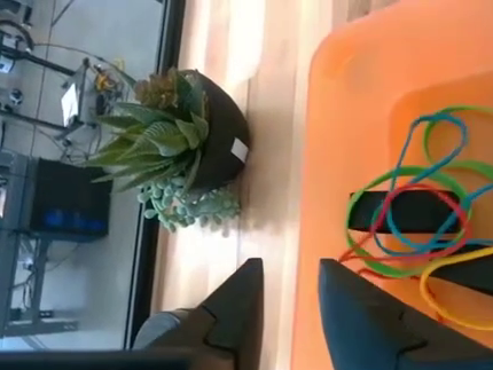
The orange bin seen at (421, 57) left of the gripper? no
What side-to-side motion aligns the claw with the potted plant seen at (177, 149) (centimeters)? Approximately 6.4 cm left.
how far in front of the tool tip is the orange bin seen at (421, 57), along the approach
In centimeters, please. Around 10.8 cm to go.
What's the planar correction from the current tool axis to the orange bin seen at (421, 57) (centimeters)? You'd move 7.3 cm right and 6.4 cm up.
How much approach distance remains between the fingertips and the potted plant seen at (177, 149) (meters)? Roughly 0.146 m ahead of the tips.
